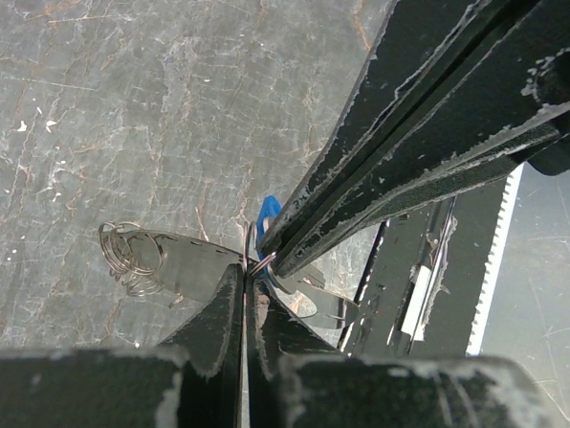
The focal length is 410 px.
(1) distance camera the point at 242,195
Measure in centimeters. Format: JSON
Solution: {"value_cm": 39.7}
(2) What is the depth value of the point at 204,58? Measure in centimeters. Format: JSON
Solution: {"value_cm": 43.3}
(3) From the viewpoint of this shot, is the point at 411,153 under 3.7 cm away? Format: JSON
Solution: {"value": false}
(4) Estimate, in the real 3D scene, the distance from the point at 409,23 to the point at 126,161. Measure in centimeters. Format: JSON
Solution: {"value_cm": 34.6}
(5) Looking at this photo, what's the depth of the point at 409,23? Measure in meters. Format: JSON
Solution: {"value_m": 0.079}
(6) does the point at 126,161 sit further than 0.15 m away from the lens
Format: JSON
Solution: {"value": true}
